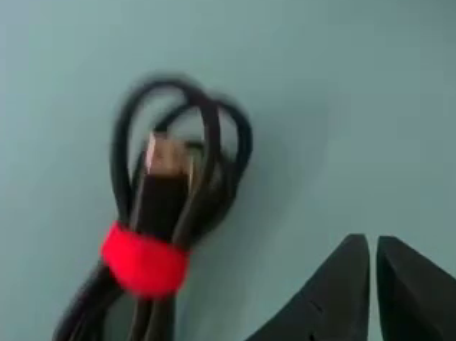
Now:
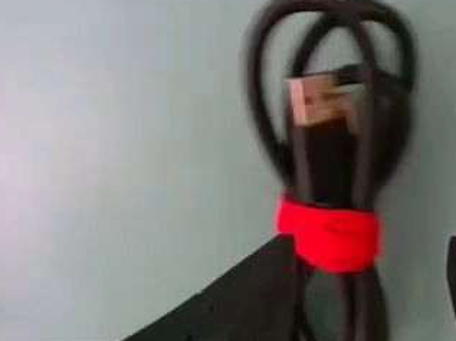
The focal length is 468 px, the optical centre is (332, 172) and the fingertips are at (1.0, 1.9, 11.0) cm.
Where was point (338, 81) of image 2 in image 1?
[187, 146]
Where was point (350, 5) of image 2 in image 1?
[206, 92]
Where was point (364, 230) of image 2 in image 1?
[175, 267]
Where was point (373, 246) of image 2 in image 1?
[178, 280]
